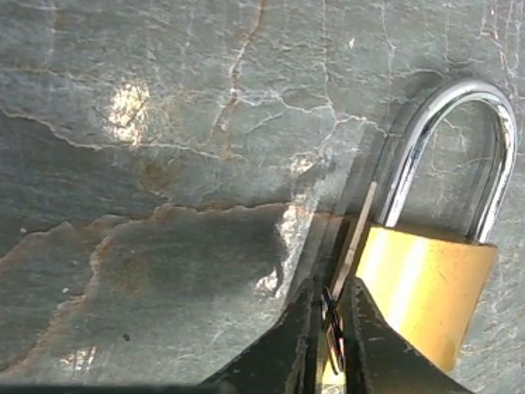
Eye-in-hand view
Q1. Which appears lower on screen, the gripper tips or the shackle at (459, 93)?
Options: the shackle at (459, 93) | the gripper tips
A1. the gripper tips

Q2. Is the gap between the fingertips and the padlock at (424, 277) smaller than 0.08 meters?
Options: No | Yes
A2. Yes

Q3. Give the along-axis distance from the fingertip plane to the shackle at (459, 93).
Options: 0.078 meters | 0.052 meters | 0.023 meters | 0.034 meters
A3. 0.052 meters

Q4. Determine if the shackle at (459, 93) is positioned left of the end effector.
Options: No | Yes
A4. No

